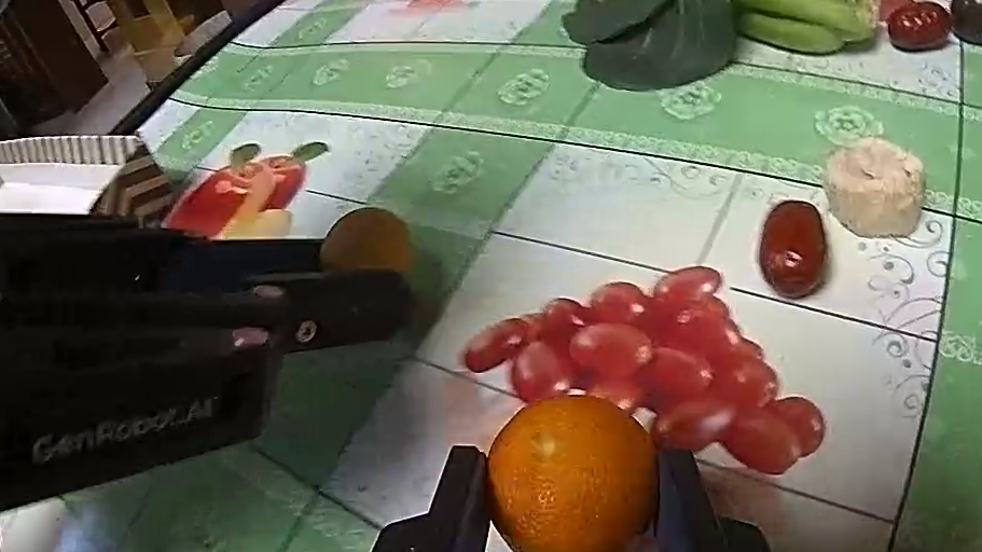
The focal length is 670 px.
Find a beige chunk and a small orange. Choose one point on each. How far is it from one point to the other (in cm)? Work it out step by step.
Beige chunk: at (874, 183), depth: about 16.2 cm
Small orange: at (569, 466), depth: about 10.5 cm
Difference across the image: about 10.0 cm
Depth difference = 16.2 - 10.5 = 5.7 cm
Straight-line distance = sqrt(difference across the image^2 + depth difference^2) = sqrt(10.0^2 + 5.7^2) = 11.5 cm
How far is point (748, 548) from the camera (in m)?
0.085
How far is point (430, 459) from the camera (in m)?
0.161
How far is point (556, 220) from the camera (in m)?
0.204
